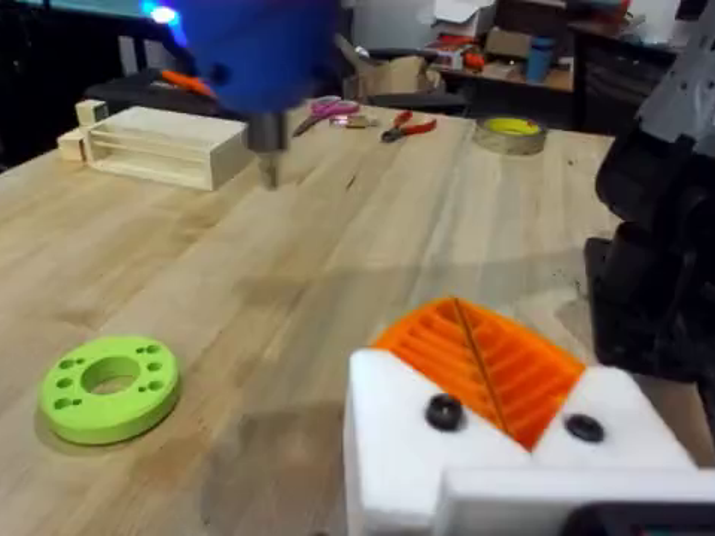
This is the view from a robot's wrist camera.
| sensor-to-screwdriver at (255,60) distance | 12.4cm |
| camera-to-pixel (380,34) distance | 204.5cm |
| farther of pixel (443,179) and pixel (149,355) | pixel (443,179) |
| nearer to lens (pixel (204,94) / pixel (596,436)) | pixel (596,436) |
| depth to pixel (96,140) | 68.3cm |
